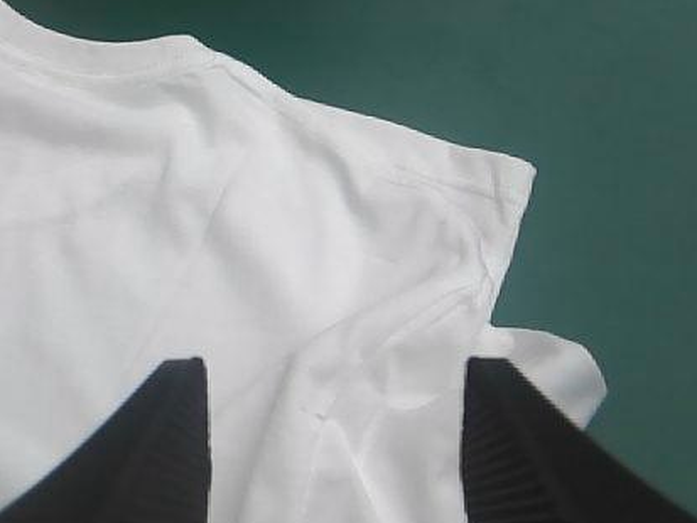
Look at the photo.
<question>Is distance camera to the surface at (578, 508) smaller than 20 centimeters? (Y/N)</question>
<answer>Y.</answer>
<question>What's the camera's distance to the surface at (16, 370)?</question>
<answer>35.2 centimeters.</answer>
<question>Range to the T-shirt seen at (37, 221)?</question>
<answer>38.5 centimeters.</answer>
